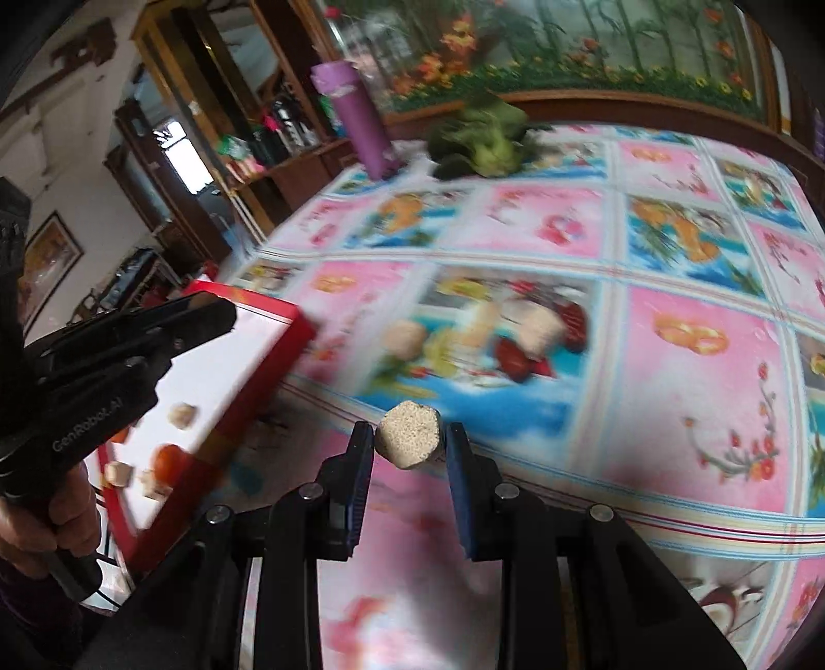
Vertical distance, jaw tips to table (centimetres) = 2.9
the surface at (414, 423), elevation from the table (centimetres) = 4.1
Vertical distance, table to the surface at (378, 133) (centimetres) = 7.1
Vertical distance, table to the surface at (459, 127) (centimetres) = 7.1
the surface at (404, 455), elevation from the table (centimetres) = 3.9
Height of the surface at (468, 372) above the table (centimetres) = 0.0
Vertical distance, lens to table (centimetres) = 14.4
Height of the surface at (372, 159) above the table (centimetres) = 3.4
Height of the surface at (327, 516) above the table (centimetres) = 7.3
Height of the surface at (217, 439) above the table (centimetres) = 1.7
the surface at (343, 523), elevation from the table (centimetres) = 7.2
